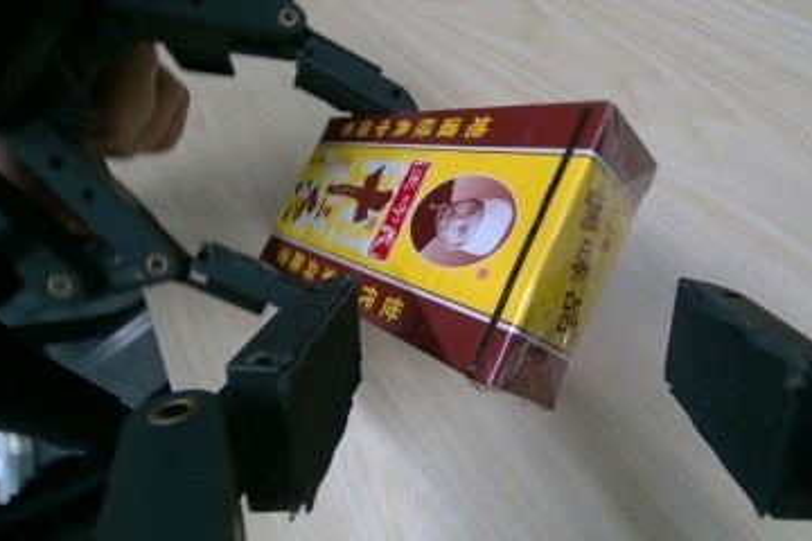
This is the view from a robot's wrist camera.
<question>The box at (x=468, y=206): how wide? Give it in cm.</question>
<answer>Probably around 5.8cm.</answer>
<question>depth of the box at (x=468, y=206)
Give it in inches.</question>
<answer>The box at (x=468, y=206) sits about 4.3in away.</answer>
